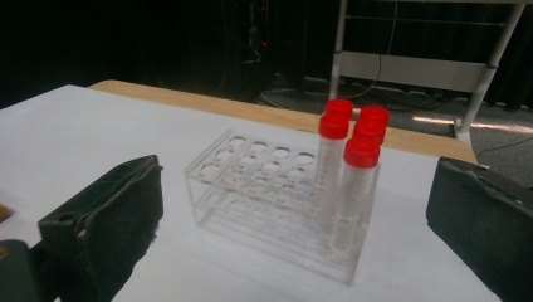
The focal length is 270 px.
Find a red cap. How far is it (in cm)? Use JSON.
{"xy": [361, 149], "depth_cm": 16.3}
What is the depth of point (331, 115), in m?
0.20
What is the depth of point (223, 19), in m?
1.43
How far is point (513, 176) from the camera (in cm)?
125.3
